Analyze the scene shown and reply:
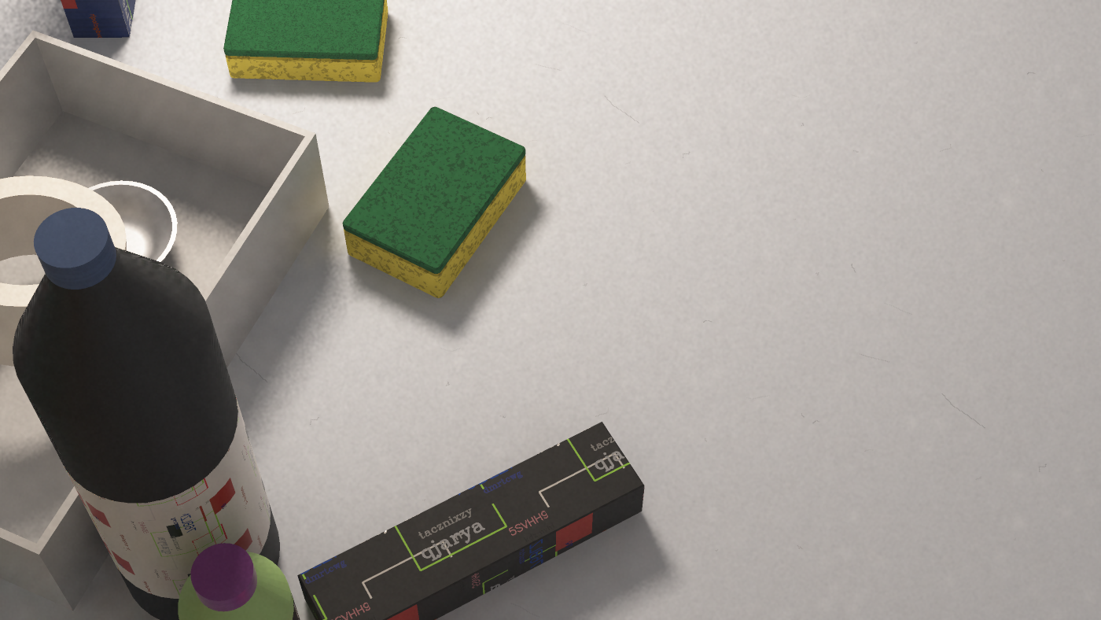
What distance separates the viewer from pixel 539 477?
3.098 ft

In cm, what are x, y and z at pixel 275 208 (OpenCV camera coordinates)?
(-16.2, -6.0, 100.5)

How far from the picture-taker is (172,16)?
3.839 feet

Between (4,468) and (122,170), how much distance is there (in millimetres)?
218

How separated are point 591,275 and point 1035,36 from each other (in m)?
0.363

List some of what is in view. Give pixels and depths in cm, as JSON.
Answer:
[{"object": "box", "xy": [480, 535], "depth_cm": 92.5}]

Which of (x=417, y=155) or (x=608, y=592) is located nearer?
(x=608, y=592)

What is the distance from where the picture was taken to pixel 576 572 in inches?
37.44

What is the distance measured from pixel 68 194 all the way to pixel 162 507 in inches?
10.55

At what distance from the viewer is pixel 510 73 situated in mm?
1144

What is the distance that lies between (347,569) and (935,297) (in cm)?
39.9

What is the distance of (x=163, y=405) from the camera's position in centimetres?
74.2

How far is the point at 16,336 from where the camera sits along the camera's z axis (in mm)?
755

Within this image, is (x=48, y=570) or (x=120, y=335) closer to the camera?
(x=120, y=335)

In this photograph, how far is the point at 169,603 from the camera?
90.7cm

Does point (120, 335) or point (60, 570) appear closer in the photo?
point (120, 335)

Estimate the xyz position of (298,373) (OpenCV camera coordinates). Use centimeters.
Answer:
(-15.1, 3.8, 101.9)

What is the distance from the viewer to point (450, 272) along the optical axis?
103.9cm
